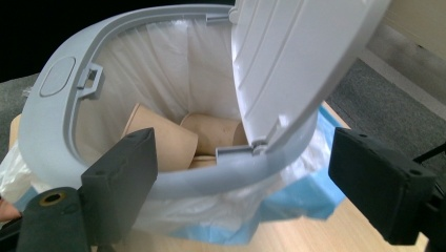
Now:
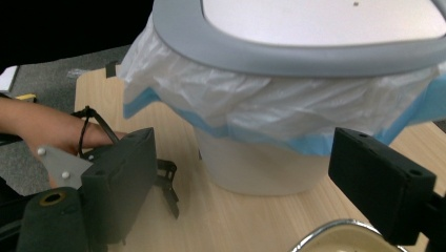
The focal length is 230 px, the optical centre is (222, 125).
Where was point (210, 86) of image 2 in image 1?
hidden
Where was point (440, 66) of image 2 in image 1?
[280, 174]
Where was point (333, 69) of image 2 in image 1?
[177, 191]
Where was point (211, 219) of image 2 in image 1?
out of view
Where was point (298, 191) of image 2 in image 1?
hidden
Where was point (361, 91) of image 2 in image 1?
[213, 201]
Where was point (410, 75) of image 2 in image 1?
[253, 185]
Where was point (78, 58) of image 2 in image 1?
[33, 74]
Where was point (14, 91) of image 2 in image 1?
out of view
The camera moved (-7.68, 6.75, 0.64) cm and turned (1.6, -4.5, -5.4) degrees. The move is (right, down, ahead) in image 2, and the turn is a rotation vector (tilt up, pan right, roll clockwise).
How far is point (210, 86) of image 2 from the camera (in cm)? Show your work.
In image 1: hidden, so can't triangulate
Depth: about 13.4 cm
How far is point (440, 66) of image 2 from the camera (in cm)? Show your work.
In image 1: (280, 174)
Lens distortion: small
With the camera's turn undone = (280, 174) rotated by (-1.6, 4.5, 5.4) degrees = (295, 188)
Disparity in x = 295 - 440 = -145 px
Pixels from centre = 295 - 222 = 73 px
Depth = (focal length * move right - pixels from centre * move ahead) / disparity = (230 * (-7.68) - 73 * 0.64) / (-145) = (-1766.4 - 46.72) / (-145) = -1813.12 / (-145) = 12.5 cm
